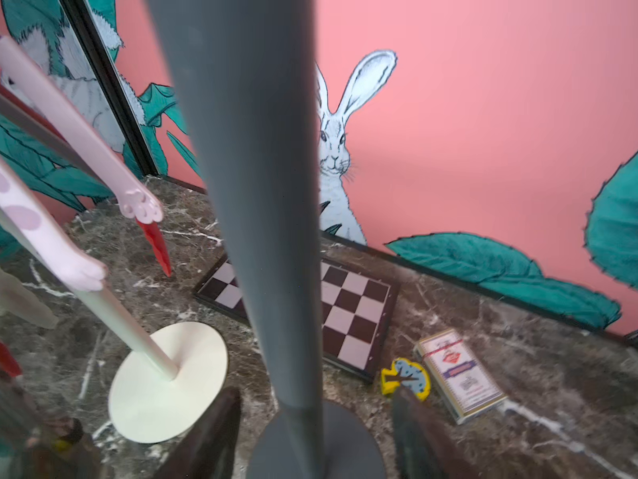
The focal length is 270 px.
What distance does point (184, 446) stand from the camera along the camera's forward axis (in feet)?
0.214

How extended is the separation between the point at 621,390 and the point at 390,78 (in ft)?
1.498

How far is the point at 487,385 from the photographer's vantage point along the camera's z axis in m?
0.311

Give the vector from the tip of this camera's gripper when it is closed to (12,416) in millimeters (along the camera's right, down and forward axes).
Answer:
(-149, 28, 31)

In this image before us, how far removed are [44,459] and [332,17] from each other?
46.5 centimetres

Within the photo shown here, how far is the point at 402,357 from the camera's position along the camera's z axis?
0.353 metres

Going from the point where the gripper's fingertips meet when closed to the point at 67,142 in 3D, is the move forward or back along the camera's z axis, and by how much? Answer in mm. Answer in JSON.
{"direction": "forward", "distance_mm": 58}

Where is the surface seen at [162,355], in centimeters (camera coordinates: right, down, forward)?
(-18.2, 12.5, 30.3)

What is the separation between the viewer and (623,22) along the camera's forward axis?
25.5 cm

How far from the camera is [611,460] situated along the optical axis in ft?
0.910

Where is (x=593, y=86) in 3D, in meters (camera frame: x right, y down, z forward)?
(0.280, -0.146, 0.284)

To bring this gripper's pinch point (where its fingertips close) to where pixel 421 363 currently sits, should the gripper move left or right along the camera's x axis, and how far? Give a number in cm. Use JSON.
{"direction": "right", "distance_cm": 13.3}

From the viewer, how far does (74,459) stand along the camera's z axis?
14.8cm

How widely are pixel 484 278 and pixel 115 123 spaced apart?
85.3 cm

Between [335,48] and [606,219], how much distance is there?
15.73 inches

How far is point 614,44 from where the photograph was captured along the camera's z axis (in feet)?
0.865

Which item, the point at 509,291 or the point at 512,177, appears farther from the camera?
the point at 509,291

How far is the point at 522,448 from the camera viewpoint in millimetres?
284

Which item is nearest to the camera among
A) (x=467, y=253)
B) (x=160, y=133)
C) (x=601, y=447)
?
(x=601, y=447)

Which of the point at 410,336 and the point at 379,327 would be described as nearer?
the point at 379,327

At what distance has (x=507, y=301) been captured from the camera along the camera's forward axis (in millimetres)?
419

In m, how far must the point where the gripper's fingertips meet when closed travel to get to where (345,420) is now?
0.250

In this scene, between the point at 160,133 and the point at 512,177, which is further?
the point at 160,133

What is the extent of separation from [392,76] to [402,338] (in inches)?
12.98

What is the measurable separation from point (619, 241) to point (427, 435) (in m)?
0.447

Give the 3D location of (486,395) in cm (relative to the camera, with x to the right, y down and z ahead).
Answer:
(18.9, 16.5, 30.3)

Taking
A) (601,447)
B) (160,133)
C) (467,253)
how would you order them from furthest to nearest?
(160,133) → (467,253) → (601,447)
